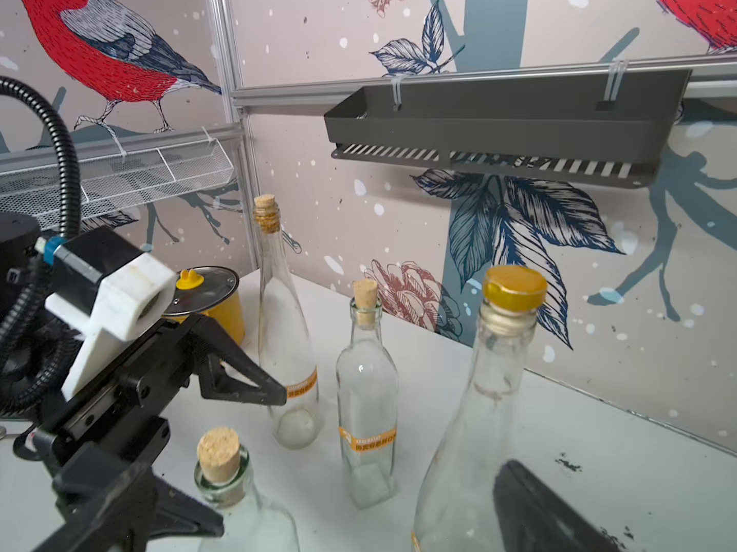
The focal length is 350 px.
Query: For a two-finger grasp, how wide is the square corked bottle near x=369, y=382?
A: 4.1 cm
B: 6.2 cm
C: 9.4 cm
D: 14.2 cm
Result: B
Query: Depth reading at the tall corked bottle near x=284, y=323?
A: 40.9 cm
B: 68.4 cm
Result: A
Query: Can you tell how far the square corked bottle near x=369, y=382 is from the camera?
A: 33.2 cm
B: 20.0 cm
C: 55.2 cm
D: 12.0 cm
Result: A
